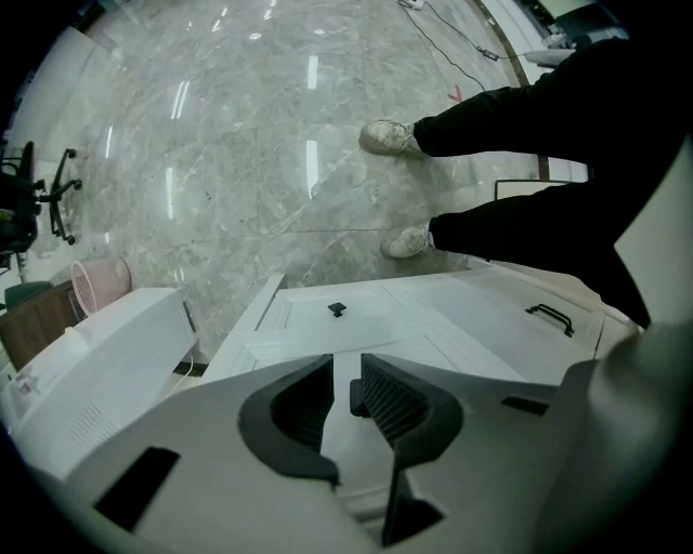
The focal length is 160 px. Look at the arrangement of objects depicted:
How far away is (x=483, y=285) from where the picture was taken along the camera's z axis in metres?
0.443

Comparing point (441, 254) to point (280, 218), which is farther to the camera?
point (441, 254)

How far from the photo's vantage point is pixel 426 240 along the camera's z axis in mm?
553

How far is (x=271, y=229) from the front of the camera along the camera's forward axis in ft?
1.814

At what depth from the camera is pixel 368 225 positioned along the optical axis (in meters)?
0.612

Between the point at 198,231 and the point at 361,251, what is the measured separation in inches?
25.58

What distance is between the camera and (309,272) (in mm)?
627

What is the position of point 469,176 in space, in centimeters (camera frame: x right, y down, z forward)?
(60.6, -47.9, 61.6)

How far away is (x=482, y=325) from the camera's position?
26.4 cm

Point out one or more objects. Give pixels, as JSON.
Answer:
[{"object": "small black knob", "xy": [354, 396]}]

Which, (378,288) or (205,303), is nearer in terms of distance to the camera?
(378,288)

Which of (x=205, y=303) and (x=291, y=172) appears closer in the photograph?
(x=291, y=172)

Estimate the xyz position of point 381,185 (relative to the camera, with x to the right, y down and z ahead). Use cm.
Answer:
(13.8, -34.1, 57.2)

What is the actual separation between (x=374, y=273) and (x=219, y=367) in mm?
601

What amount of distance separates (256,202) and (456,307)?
2.272 ft

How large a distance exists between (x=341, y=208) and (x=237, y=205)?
382 millimetres

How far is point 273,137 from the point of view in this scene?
453 mm

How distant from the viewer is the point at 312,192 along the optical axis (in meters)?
0.539
